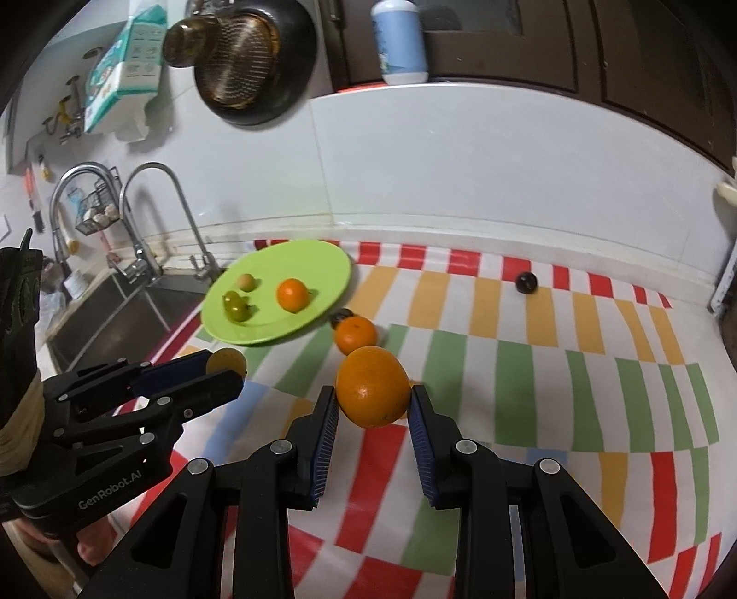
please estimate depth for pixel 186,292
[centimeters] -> Around 47.2 cm.
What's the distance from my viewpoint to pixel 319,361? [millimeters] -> That's 283 mm.
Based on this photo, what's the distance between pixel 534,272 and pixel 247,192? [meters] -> The distance is about 0.477 m.
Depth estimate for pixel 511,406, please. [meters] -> It's roughly 0.216 m from the lens.
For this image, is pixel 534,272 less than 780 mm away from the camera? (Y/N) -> Y
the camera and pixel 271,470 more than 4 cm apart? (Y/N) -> Y
